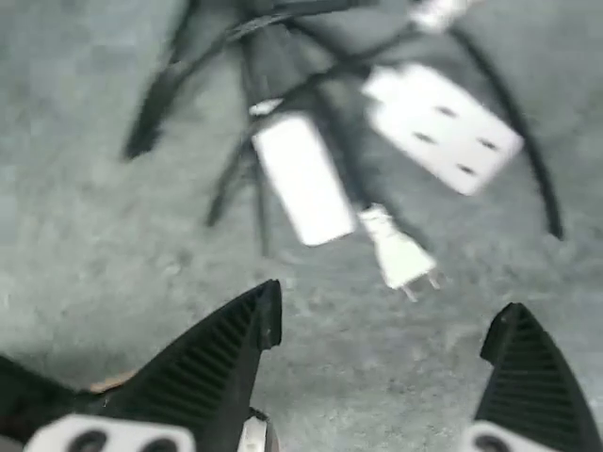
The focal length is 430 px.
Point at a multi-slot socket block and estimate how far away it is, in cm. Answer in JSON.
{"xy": [443, 127], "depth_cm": 18.3}
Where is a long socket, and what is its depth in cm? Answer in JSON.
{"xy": [301, 180], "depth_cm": 19.0}
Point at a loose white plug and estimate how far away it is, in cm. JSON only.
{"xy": [400, 259], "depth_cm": 21.0}
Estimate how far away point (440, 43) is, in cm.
16.9
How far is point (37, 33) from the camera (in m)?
0.17
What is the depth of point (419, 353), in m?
0.24
